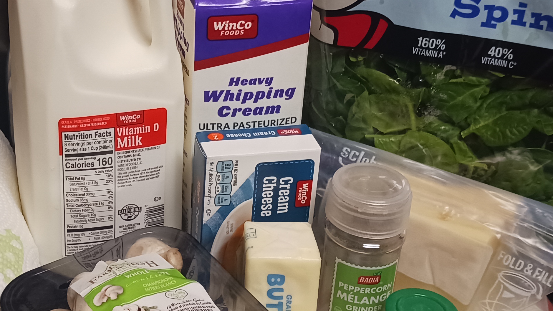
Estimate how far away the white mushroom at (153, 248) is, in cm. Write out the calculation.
Edge pixels: (128, 249), (183, 262)
Real span ≈ 3.5 cm
Apparent span = √((183 − 128)² + (262 − 249)²) = 57 px
Focal length ≈ 940 px
Distance = focal length × real span ÷ apparent span = 940 × 3.5 ÷ 57 = 57.7 cm
